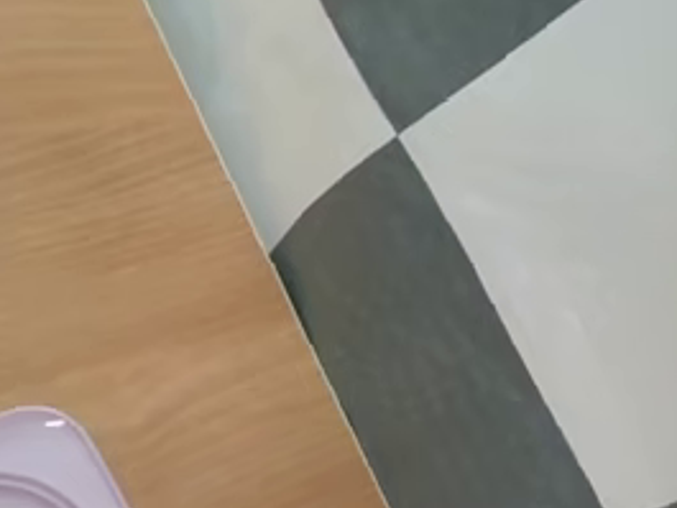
the depth at pixel (203,358)?
36.2 cm
Find the depth of pixel (507,356).
34.3 cm
whether pixel (330,381) is farther from the viewer than pixel (627,241)
Return a boolean.
true
Depth to pixel (31,330), please.
32.9 cm
Depth reading at pixel (361,478)?
37.6 cm
